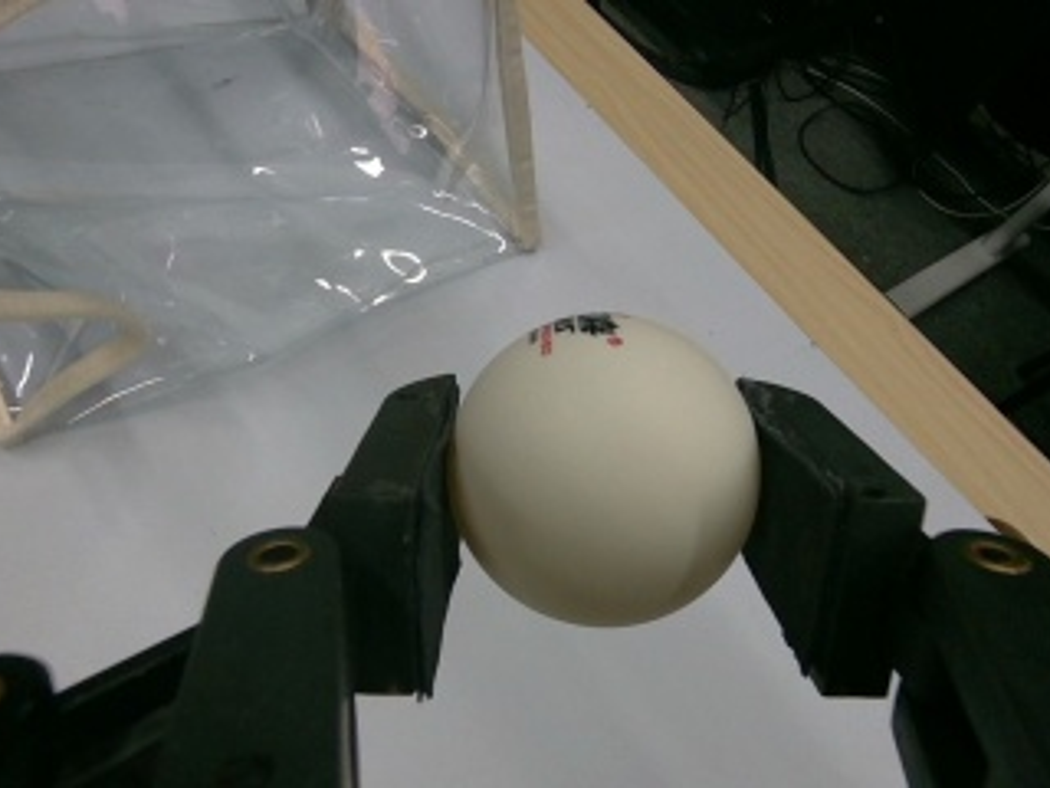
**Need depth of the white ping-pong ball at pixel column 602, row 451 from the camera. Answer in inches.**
3 in

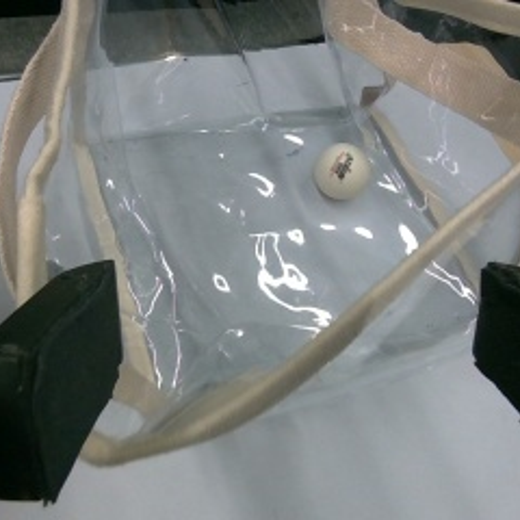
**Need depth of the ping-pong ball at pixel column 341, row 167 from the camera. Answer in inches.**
14 in

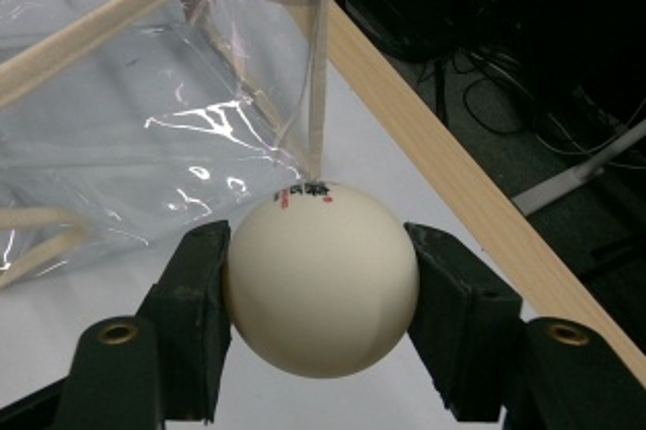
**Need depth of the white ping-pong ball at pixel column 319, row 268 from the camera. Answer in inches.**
3 in

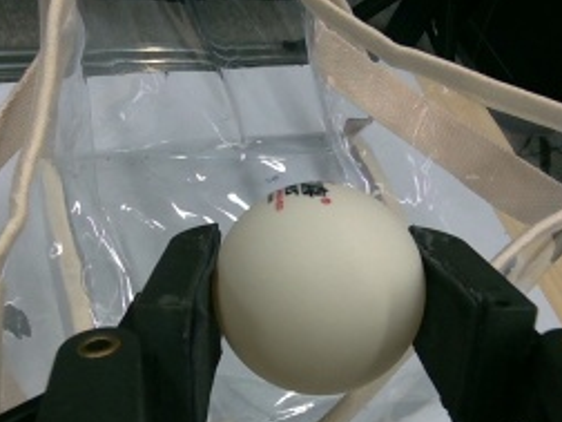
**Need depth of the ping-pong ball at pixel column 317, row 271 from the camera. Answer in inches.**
3 in

